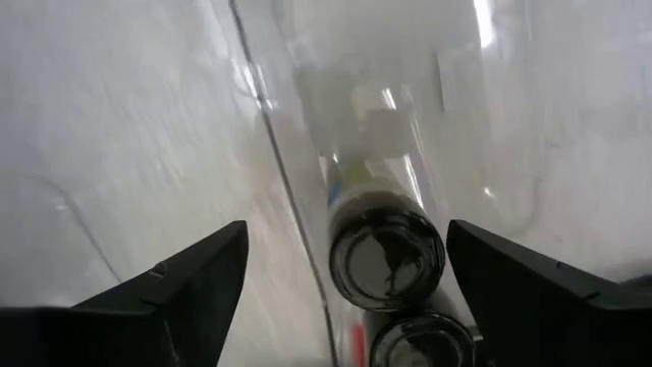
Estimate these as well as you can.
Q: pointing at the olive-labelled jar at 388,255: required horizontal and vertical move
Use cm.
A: right 1.3, down 1.2
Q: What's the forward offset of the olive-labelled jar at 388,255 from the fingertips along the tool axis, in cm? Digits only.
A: 1.0
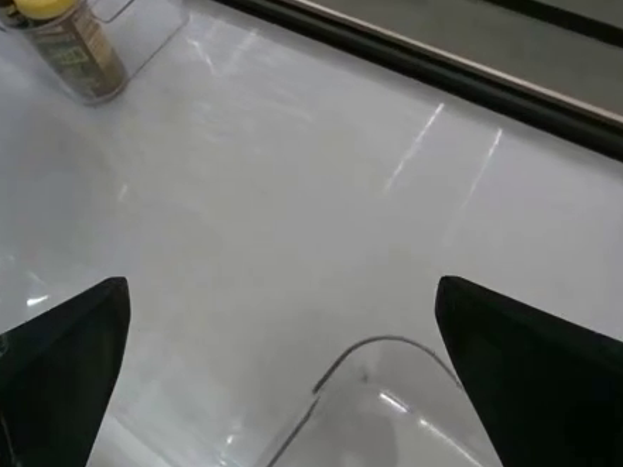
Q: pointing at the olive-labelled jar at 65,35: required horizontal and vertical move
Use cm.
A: left 15.6, up 6.9
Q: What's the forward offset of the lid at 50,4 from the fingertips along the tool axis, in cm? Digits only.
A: 26.8
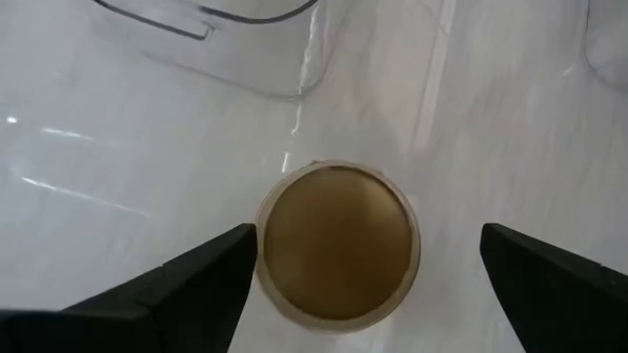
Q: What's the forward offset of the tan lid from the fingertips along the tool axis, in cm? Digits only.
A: 0.9
